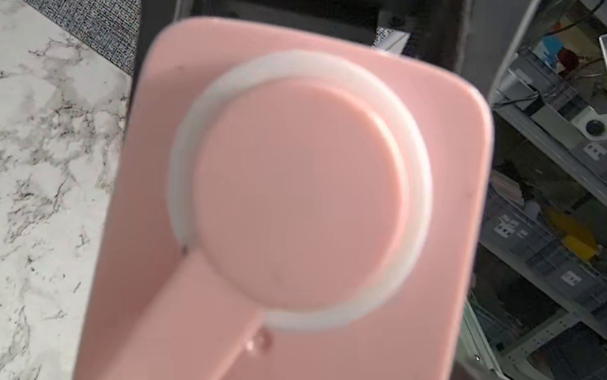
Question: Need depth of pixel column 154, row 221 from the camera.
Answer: 2.8 in.

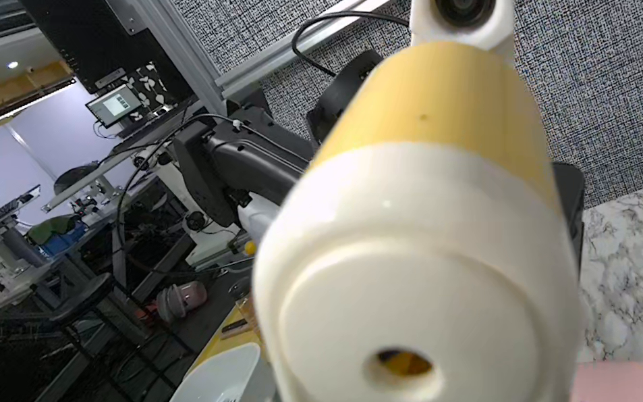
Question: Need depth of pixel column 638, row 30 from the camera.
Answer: 20.8 in.

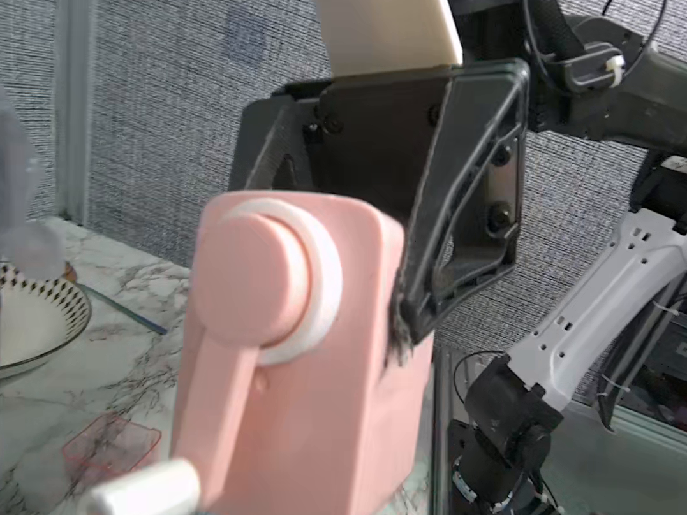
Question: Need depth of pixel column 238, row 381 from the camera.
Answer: 3.6 in.

